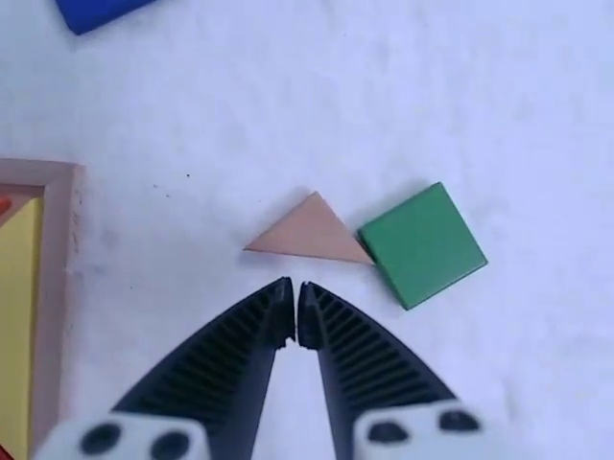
distance from camera to the surface at column 338, row 261 - 16.7 centimeters
the surface at column 307, row 110 depth from viewpoint - 16.5 centimeters
the surface at column 511, row 270 camera range - 17.1 centimeters
